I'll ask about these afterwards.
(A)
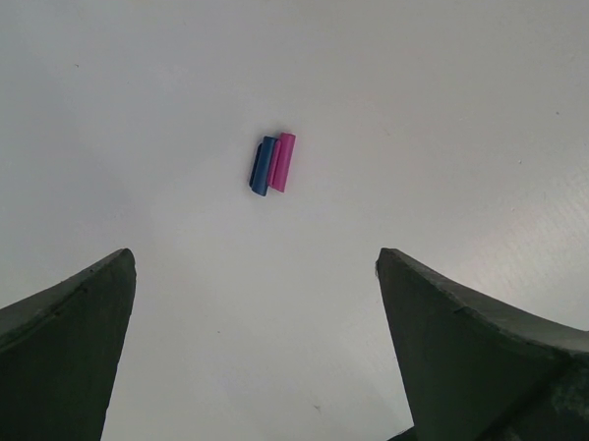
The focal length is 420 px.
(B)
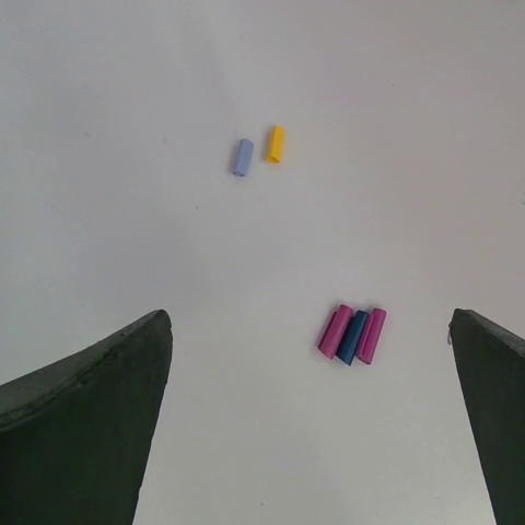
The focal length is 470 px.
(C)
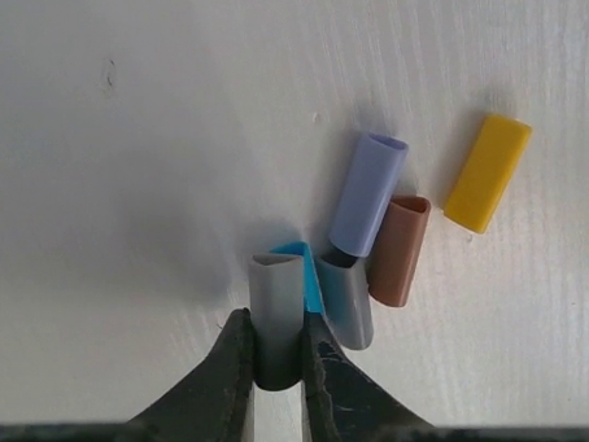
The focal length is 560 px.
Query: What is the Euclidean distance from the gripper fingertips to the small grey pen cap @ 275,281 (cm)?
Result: The small grey pen cap @ 275,281 sits 3.1 centimetres from the gripper's fingertips.
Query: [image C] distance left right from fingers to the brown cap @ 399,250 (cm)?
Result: The lateral move that lines the hand up with the brown cap @ 399,250 is 3.2 centimetres to the right.
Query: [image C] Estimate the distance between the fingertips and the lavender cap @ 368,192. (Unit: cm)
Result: From the end effector fingertips to the lavender cap @ 368,192 it is 4.1 centimetres.
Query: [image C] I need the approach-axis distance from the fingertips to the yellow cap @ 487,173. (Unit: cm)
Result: Ignoring sideways offset, the yellow cap @ 487,173 is ahead of the fingertips along the gripper's pointing direction by 2.9 centimetres.
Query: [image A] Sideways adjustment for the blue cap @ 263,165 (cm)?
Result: The TCP must translate sideways to align with the blue cap @ 263,165, by 0.4 centimetres to the right.
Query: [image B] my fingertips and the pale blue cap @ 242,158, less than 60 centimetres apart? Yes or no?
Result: yes
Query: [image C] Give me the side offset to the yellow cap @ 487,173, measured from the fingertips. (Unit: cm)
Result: The off-center distance of the yellow cap @ 487,173 from the gripper centerline is 5.5 centimetres to the right.
